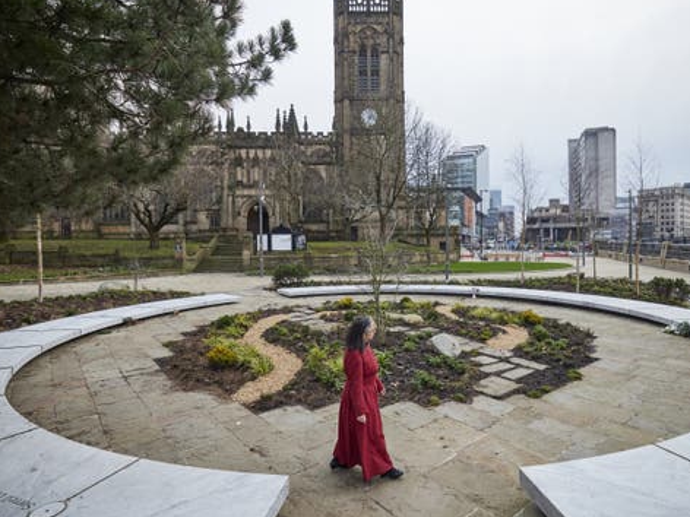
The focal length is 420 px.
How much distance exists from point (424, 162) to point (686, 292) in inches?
1056

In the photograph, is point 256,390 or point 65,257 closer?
point 256,390

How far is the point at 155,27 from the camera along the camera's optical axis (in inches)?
192

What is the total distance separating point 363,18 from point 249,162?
77.4ft

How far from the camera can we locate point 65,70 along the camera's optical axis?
457 centimetres

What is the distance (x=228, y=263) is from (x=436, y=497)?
28.1m

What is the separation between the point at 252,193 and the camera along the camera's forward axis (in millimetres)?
49064

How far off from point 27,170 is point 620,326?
37.1 ft

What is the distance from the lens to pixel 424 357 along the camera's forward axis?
695 centimetres

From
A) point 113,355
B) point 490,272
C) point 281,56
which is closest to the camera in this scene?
point 281,56

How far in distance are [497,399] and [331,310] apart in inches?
270

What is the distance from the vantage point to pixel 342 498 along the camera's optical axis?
3.40m

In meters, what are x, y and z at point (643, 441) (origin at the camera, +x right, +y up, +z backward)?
(3.04, -1.86, -4.00)

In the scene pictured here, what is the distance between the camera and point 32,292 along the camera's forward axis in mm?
17651

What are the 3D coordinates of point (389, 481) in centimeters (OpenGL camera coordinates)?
(40, -192, -362)

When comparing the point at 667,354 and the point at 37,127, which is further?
the point at 667,354

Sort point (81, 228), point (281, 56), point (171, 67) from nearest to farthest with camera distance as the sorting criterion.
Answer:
1. point (171, 67)
2. point (281, 56)
3. point (81, 228)

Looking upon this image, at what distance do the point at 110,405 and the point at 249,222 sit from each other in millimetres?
45844

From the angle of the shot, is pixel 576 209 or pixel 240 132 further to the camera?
pixel 240 132

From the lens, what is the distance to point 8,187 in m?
6.07

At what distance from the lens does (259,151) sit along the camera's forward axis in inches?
1966

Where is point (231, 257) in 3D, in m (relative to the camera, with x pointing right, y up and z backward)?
(-8.07, 0.10, -31.25)

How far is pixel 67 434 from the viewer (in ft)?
15.8
